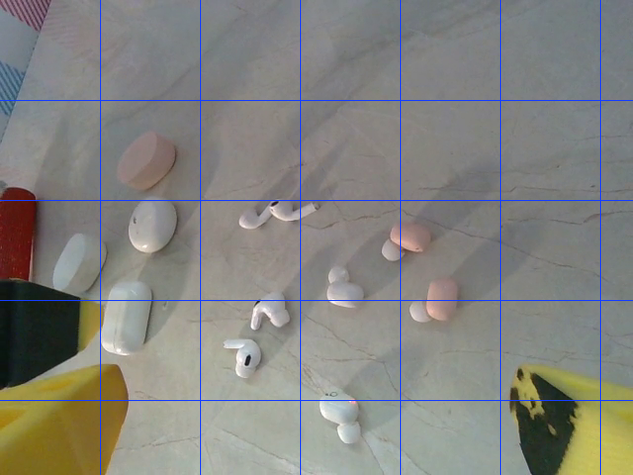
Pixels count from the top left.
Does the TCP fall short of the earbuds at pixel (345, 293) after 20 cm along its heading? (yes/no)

No.

